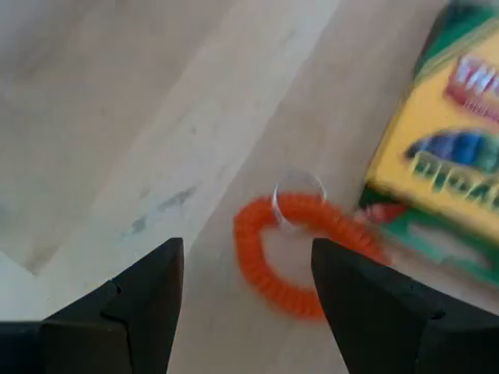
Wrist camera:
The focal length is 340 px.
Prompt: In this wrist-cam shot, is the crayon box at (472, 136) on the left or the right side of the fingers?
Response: Right.

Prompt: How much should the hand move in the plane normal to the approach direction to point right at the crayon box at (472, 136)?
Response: Right: 3.5in, up: 1.2in.

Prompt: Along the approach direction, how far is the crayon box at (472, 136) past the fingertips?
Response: 1.3in.

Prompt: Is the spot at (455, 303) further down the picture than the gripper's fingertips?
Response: Yes.

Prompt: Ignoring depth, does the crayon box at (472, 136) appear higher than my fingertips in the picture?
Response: Yes.

